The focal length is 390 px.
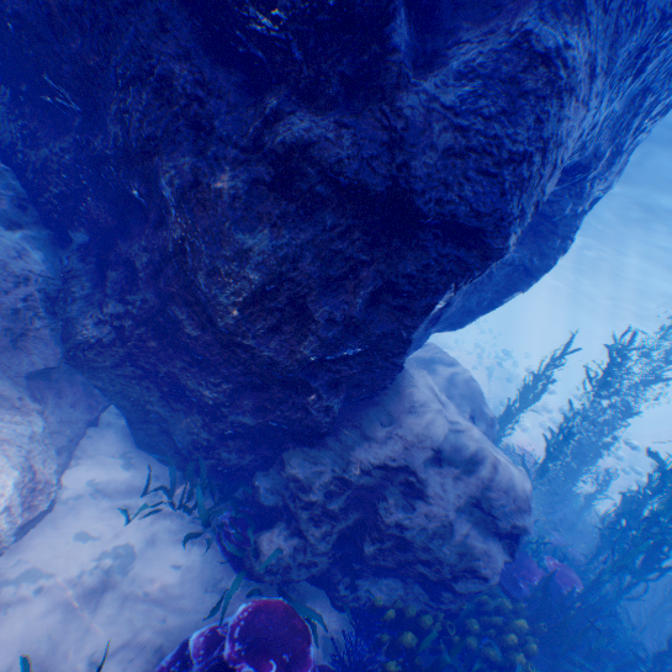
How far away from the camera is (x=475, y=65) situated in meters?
3.57

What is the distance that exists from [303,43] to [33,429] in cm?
409

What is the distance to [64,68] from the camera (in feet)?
12.8

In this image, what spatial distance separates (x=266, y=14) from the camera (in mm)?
3058

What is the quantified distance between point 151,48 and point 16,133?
2377mm

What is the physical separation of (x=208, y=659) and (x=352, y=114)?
497 centimetres

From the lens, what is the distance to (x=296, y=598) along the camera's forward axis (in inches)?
207

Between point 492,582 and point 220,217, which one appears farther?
point 492,582

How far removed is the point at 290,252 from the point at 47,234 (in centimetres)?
344

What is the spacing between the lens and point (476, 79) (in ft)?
11.6

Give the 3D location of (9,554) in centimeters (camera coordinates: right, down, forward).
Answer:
(-316, 213, 401)

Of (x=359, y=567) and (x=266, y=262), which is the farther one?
(x=359, y=567)

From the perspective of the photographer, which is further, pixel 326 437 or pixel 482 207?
pixel 326 437

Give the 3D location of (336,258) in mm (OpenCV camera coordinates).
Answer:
(12, -761, 3903)

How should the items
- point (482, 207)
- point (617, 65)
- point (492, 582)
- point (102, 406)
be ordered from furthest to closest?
point (102, 406) > point (492, 582) > point (617, 65) > point (482, 207)

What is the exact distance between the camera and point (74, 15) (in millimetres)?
3574

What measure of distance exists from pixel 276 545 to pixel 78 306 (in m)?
3.84

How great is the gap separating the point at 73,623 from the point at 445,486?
4.14m

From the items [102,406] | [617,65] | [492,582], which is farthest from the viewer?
[102,406]

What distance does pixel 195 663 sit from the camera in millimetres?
3515

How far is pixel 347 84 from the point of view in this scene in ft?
11.0

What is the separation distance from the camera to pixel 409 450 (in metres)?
5.10

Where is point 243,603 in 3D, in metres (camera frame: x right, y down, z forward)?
(-1.10, 3.24, 4.81)
